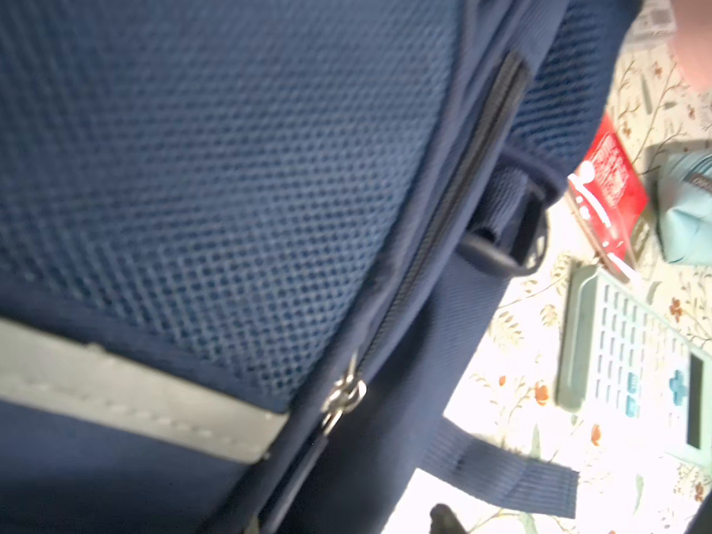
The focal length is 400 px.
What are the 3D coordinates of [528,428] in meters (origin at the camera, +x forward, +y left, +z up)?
(0.208, -0.090, -0.080)

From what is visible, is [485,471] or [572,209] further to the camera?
[572,209]

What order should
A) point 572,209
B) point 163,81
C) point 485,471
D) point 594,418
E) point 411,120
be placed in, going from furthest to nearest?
1. point 572,209
2. point 594,418
3. point 485,471
4. point 411,120
5. point 163,81

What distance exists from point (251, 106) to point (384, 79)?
0.02m

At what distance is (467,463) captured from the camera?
180 millimetres

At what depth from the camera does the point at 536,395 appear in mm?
216

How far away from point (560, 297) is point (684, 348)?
0.420 feet

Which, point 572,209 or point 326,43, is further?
point 572,209

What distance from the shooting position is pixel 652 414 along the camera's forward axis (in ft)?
0.82

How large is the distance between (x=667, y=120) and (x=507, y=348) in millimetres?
275

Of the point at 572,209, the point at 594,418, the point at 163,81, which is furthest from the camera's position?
the point at 572,209

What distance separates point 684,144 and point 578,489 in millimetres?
301

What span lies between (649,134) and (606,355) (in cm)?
19.5

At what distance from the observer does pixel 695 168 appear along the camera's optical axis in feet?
0.97

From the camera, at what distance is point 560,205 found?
9.84 inches

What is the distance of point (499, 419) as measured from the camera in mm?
197

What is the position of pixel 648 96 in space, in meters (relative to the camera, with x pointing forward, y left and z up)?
(0.337, -0.231, 0.125)

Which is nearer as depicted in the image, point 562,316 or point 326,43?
point 326,43

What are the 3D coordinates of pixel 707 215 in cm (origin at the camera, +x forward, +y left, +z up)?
(28.7, -24.0, 3.2)

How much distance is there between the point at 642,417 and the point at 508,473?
0.11 m

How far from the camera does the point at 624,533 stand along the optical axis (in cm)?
24.4

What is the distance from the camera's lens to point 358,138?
0.230 feet

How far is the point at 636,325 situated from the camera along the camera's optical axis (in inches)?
10.04
